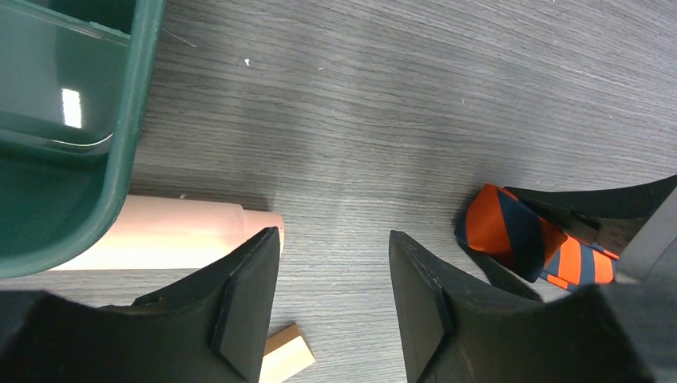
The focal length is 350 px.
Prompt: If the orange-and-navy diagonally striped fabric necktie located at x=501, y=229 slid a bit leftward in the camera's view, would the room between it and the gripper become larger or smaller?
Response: smaller

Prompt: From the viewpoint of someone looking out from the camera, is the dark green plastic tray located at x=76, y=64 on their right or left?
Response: left

